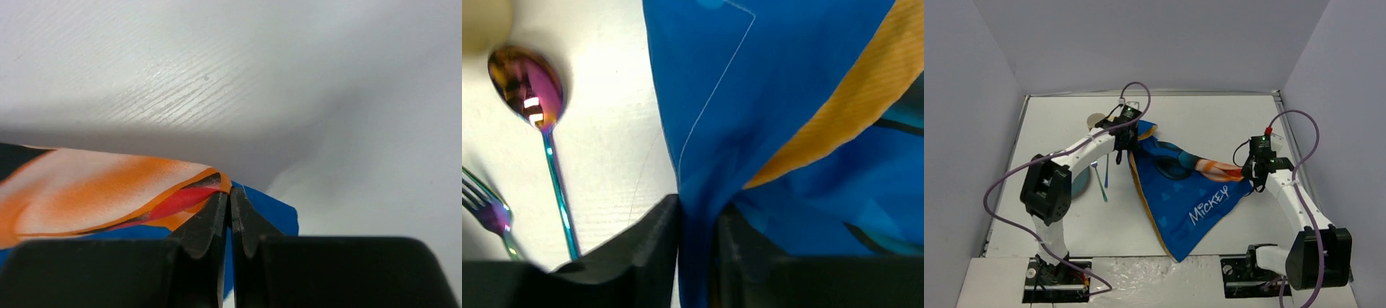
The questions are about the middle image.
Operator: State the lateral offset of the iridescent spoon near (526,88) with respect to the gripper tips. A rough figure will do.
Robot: left: 10 centimetres
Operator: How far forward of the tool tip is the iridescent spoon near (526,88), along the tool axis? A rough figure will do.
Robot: about 8 centimetres
